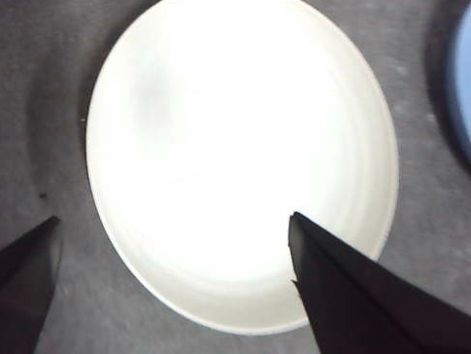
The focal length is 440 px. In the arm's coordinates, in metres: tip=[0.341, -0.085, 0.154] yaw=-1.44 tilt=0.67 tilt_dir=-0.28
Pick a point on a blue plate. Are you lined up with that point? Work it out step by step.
Blue plate: pixel (464, 64)
Going straight down, the gripper lands at: (113, 229)
Error right in the picture ≈ 0.271 m
Error up in the picture ≈ 0.125 m
Picture right, in the arm's axes = (cos(yaw), sin(yaw)) = (cos(-1.44), sin(-1.44)) = (0.130, -0.991)
Picture up, in the arm's axes = (-sin(yaw), cos(yaw)) = (0.991, 0.130)
Move = error right × picture right + error up × picture up = 0.271 × (0.130, -0.991) + 0.125 × (0.991, 0.130) = (0.159, -0.252) m
Target = tip + move = (0.341, -0.085) + (0.159, -0.252) = (0.500, -0.337) m
Distance to move = √(0.159² + (-0.252)²) = 0.298 m
Lined up (within 0.02 m)? 0.298 ≥ 0.02, so no
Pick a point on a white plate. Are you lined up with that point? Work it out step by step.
White plate: pixel (240, 115)
Going straight down, the gripper lands at: (113, 229)
Error right in the picture ≈ 0.084 m
Error up in the picture ≈ 0.073 m
Picture right, in the arm's axes = (cos(yaw), sin(yaw)) = (cos(-1.44), sin(-1.44)) = (0.130, -0.991)
Picture up, in the arm's axes = (-sin(yaw), cos(yaw)) = (0.991, 0.130)
Move = error right × picture right + error up × picture up = 0.084 × (0.130, -0.991) + 0.073 × (0.991, 0.130) = (0.083, -0.074) m
Target = tip + move = (0.341, -0.085) + (0.083, -0.074) = (0.424, -0.159) m
Distance to move = √(0.083² + (-0.074)²) = 0.111 m
Lined up (within 0.02 m)? 0.111 ≥ 0.02, so no
